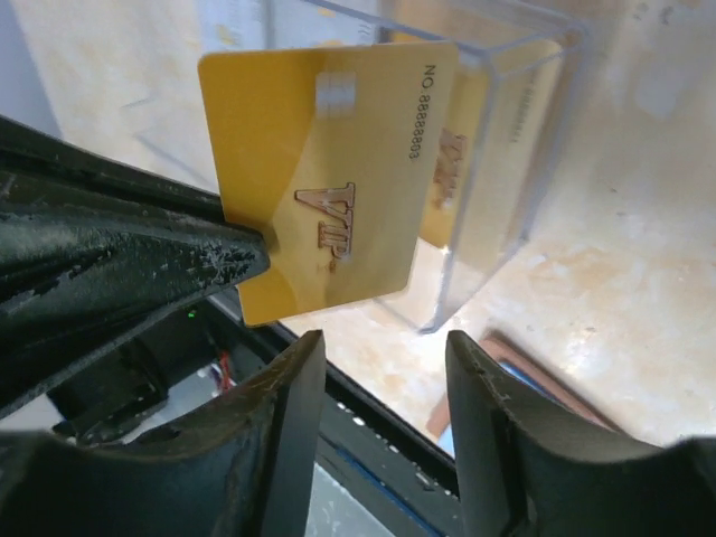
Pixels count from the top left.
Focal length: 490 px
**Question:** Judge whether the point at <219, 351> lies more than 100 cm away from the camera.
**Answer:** no

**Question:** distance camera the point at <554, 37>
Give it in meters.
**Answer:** 0.150 m

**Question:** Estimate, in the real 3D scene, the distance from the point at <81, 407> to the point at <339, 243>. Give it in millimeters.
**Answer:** 344 mm

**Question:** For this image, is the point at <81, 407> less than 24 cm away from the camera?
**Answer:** no

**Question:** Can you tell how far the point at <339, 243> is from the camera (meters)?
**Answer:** 0.136 m

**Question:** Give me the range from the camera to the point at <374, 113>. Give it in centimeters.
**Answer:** 11.1 cm

